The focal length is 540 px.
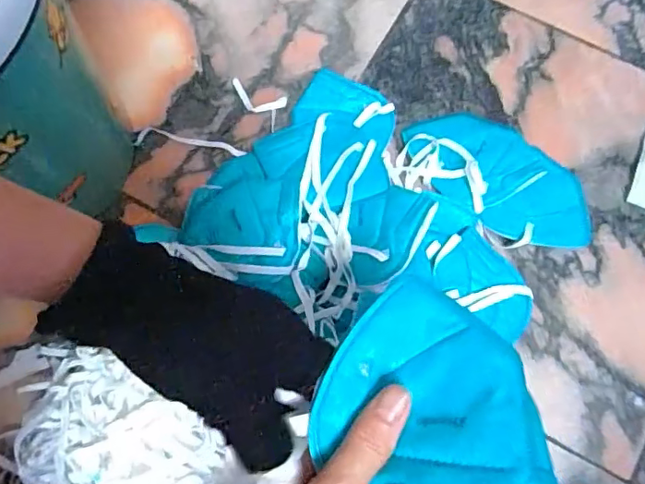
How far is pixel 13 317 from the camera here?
52.8 centimetres

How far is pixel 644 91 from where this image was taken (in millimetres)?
591

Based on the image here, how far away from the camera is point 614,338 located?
0.521m

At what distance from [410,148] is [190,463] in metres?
0.360

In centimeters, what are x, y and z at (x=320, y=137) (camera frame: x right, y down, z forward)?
(-0.2, -10.7, 55.5)

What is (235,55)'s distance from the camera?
60.9 centimetres

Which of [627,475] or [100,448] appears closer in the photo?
[100,448]

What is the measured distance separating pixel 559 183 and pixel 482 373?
0.345m

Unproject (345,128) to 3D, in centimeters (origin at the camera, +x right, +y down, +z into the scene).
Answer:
(2.4, -11.6, 56.1)

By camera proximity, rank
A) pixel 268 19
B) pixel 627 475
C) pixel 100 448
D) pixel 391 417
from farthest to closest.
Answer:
pixel 268 19, pixel 627 475, pixel 100 448, pixel 391 417

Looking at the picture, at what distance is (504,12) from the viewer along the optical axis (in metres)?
0.619

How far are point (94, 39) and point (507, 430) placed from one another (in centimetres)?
57.7

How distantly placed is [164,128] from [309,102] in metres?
0.159

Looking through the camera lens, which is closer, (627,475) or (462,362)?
(462,362)

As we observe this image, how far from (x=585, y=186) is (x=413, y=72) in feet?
0.712

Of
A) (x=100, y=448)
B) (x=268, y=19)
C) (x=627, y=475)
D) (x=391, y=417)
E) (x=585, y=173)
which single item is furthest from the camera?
(x=268, y=19)

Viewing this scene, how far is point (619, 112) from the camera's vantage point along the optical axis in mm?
583

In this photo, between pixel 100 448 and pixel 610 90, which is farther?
pixel 610 90

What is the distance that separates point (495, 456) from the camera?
0.248 meters

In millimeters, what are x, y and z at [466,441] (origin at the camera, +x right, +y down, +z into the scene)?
(68, 94, 256)

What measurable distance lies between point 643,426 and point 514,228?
0.213m

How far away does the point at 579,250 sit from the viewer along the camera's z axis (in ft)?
1.771

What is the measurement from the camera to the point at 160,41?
608mm
